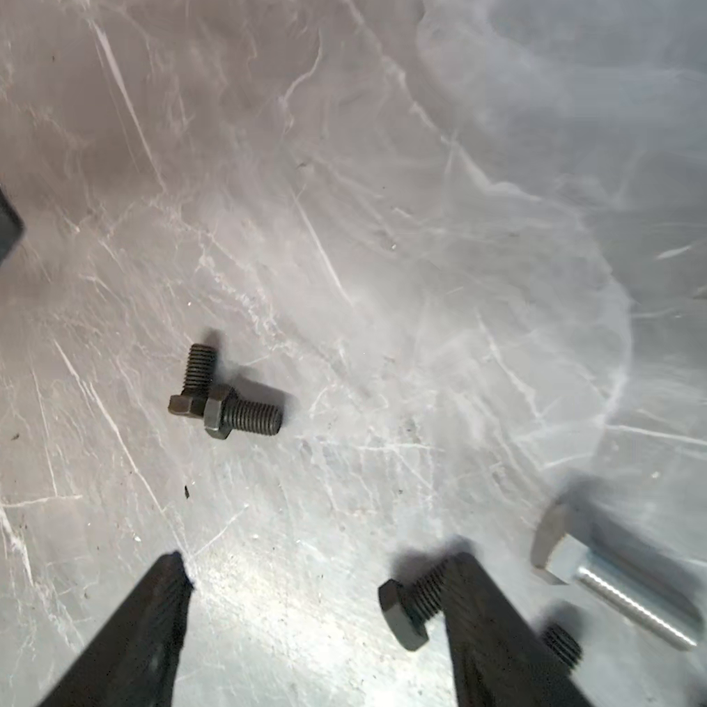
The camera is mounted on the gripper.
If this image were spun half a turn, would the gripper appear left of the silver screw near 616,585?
No.
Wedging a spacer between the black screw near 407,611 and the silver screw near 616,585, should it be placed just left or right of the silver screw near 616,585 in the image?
Left.
